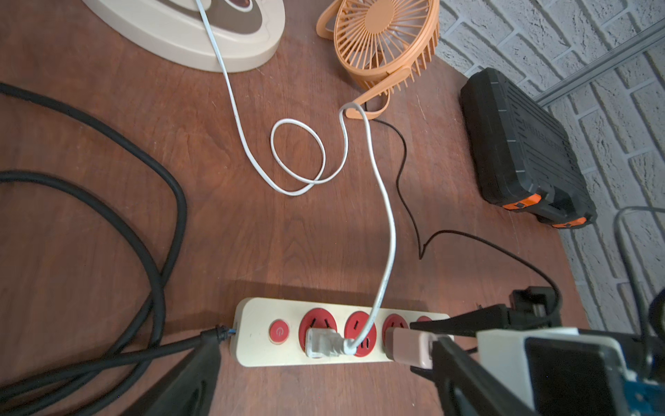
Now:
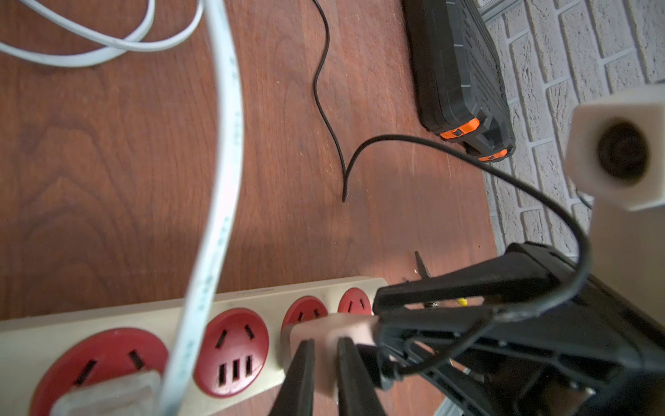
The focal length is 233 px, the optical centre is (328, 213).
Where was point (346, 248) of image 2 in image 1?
[418, 293]
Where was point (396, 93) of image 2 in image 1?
[458, 177]
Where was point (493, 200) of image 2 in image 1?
[580, 268]
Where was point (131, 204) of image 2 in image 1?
[314, 253]
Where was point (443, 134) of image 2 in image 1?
[505, 206]
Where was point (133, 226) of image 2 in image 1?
[314, 264]
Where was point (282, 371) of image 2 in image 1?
[382, 356]
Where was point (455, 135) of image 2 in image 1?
[517, 207]
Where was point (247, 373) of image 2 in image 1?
[367, 348]
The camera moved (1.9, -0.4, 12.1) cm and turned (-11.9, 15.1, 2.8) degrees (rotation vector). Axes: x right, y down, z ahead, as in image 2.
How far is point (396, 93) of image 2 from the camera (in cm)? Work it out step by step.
In image 1: (458, 177)
Lens distortion: small, but non-square pixels can throw off triangulation
Depth by eye ≈ 32.5 cm
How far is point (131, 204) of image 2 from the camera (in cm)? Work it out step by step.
In image 1: (314, 253)
Lens distortion: small
With the camera's turn undone = (314, 253) rotated by (11.9, -15.1, -2.8) degrees = (251, 207)
Disparity in x = 251 − 131 = 120 px
Pixels from centre = 251 − 328 = -77 px
Depth = (focal length × move right − pixels from centre × move ahead) / disparity = (233 × 1.9 − (-77) × 12.1) / 120 = (442.7 − (-931.7)) / 120 = 1374.4 / 120 = 11.5 cm
